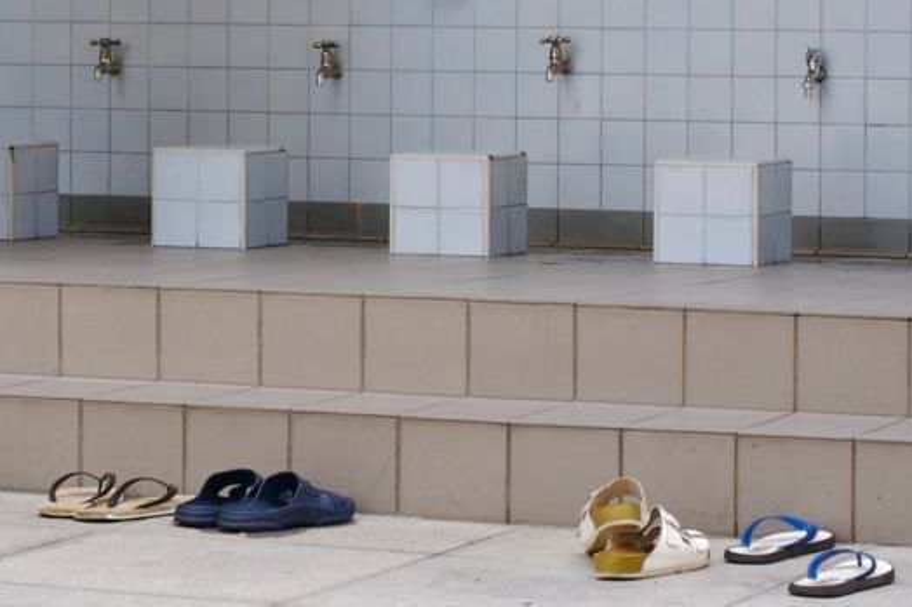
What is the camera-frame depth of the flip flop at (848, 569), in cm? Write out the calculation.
Opposite edges: (787, 590), (893, 565)
Actual size parallel to the image plane: about 30.0 cm
Apparent size = sqrt((893 - 787)^2 + (590 - 565)^2) = 109 px
Focal length: about 2380 px
Distance from the camera = focal length * actual size / apparent size = 2380 * 30.0 / 109 = 655.0 cm
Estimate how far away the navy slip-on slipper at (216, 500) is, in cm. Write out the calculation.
Opposite edges: (183, 526), (247, 468)
Actual size parallel to the image plane: about 27.7 cm
Apparent size = sqrt((247 - 183)^2 + (526 - 468)^2) = 86 px
Distance from the camera = focal length * actual size / apparent size = 2380 * 27.7 / 86 = 766.6 cm
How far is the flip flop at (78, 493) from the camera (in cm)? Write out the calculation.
Opposite edges: (42, 517), (109, 472)
Actual size parallel to the image plane: about 26.8 cm
Apparent size = sqrt((109 - 42)^2 + (517 - 472)^2) = 81 px
Distance from the camera = focal length * actual size / apparent size = 2380 * 26.8 / 81 = 787.5 cm
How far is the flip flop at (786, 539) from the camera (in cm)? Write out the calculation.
Opposite edges: (724, 560), (833, 533)
Actual size parallel to the image plane: about 33.2 cm
Apparent size = sqrt((833 - 724)^2 + (560 - 533)^2) = 112 px
Distance from the camera = focal length * actual size / apparent size = 2380 * 33.2 / 112 = 705.5 cm
